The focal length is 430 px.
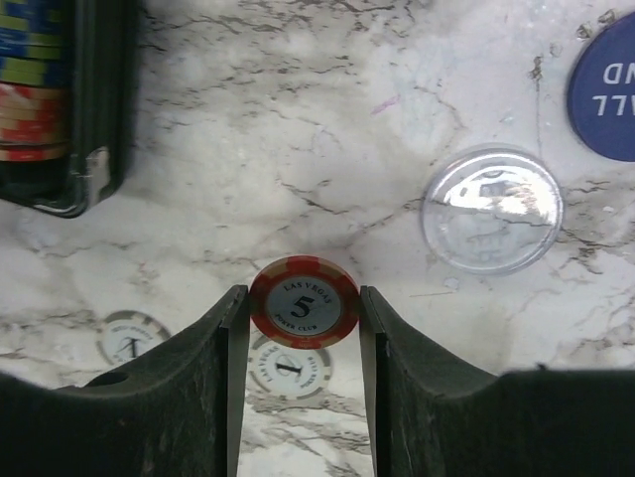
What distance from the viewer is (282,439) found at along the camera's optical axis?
0.752 ft

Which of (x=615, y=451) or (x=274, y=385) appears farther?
(x=274, y=385)

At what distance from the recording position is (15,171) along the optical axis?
138mm

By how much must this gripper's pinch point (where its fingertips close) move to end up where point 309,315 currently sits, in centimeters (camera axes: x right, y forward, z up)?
(0.0, 0.0, -0.7)

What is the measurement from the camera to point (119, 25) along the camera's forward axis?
131 mm

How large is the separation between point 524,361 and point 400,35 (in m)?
0.145

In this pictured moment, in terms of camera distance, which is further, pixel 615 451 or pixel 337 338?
pixel 337 338

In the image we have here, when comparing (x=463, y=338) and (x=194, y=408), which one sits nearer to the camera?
(x=194, y=408)

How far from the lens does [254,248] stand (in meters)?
0.182

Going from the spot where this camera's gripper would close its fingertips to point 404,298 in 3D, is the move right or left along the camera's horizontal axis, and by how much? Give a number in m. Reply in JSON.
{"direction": "right", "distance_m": 0.040}

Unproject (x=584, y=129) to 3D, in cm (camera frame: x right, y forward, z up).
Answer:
(9.0, 14.2, 3.7)

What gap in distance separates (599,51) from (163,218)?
0.169 meters

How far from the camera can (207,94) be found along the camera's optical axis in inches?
6.22

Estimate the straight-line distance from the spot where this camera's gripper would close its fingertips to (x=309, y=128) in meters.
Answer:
0.061

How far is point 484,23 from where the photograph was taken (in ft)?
0.447

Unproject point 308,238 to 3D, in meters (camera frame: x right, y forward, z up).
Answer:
(-0.004, 0.177, 0.000)

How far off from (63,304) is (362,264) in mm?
147

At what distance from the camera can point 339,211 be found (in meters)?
0.170

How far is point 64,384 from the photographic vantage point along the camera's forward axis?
0.237 m

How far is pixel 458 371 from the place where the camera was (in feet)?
0.246

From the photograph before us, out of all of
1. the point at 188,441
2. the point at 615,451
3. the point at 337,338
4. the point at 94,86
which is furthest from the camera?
the point at 337,338

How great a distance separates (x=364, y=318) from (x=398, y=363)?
3.6 centimetres

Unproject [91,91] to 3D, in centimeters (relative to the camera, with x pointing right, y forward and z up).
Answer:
(-6.7, 12.8, 4.3)

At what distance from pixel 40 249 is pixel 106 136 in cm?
8.8

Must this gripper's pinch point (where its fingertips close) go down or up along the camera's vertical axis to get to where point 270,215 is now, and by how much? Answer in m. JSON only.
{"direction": "up", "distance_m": 0.029}

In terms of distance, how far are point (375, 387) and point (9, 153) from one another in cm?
12.7

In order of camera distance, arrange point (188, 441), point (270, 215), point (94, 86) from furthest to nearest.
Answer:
point (270, 215)
point (94, 86)
point (188, 441)
